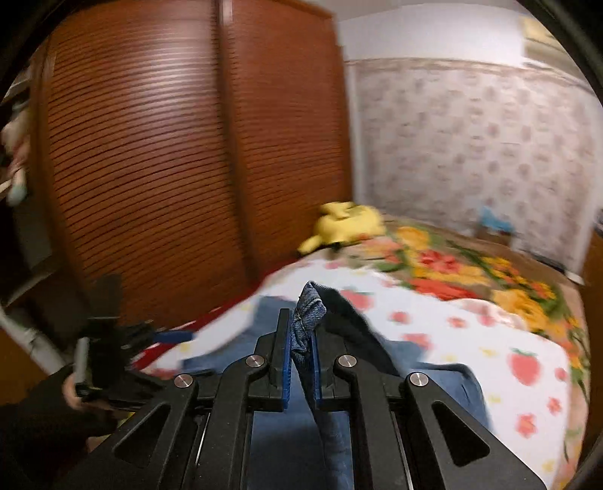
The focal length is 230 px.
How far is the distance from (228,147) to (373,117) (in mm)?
1553

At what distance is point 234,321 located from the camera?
0.451 m

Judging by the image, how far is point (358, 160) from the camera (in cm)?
207.7

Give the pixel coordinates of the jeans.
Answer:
(307,307)

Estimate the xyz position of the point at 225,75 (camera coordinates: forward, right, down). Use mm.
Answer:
(681, -291, -713)

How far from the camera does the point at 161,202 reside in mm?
722

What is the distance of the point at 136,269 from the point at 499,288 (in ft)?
5.001

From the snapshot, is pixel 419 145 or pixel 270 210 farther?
pixel 419 145

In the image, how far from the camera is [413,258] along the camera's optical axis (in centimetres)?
108.0

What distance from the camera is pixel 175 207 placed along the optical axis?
767 millimetres

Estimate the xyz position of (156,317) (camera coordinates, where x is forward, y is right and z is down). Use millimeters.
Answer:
(799, -582, 246)

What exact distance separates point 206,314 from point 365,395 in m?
1.043

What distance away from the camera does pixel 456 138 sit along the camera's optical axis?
1.369 m

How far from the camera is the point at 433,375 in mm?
287

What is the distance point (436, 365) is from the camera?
12.02 inches

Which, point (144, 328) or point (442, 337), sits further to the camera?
point (442, 337)

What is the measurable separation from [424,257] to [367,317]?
0.827 m
